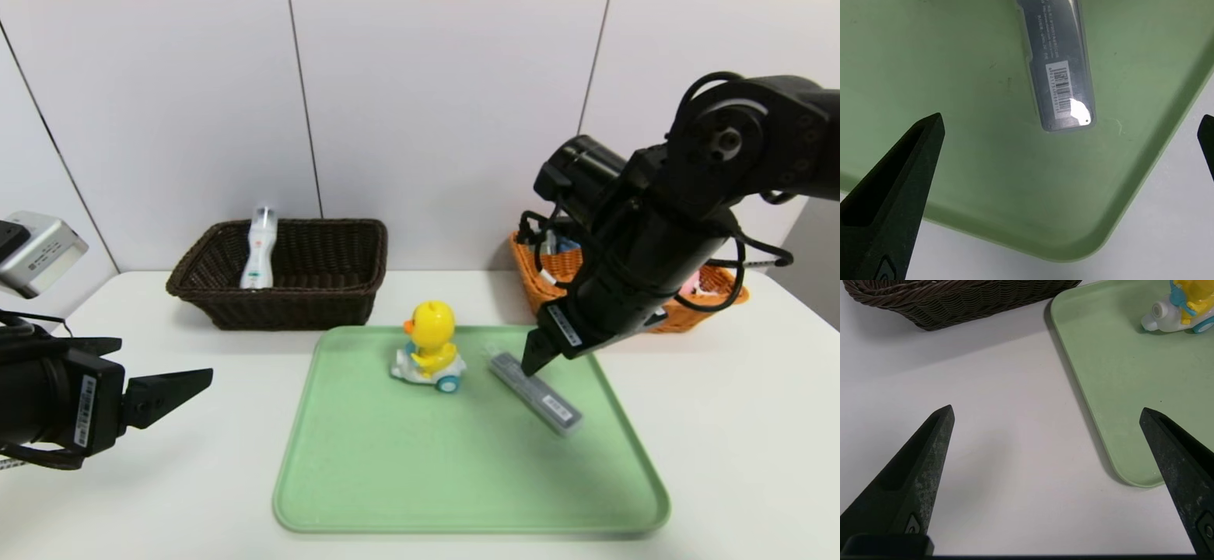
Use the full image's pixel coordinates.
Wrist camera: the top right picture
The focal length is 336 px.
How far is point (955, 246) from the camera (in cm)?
26.5
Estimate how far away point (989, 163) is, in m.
0.234
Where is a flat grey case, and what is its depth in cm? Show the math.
Location: (1059, 46)
Edge pixels: (1027, 43), (1083, 35)
Apparent size = √((1083 - 1027)² + (43 - 35)²) = 57 px
Real size ≈ 3.1 cm
Depth = focal length × real size / apparent size = 336 × 3.1 / 57 = 18.3 cm
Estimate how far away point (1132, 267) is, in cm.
27.5
